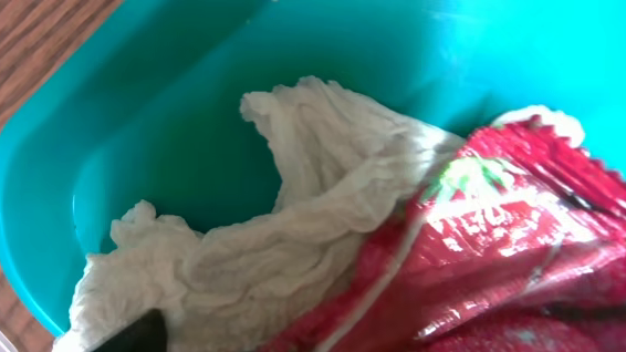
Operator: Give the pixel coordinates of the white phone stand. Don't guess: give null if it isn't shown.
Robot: null
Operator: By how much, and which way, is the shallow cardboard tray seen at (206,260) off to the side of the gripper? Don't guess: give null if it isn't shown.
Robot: null
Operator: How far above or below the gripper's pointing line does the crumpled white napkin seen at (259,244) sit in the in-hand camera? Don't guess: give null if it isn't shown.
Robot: It's 2.5 cm up.
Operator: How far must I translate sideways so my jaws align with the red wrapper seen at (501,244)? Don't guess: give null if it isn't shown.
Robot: 4.3 cm to the right.
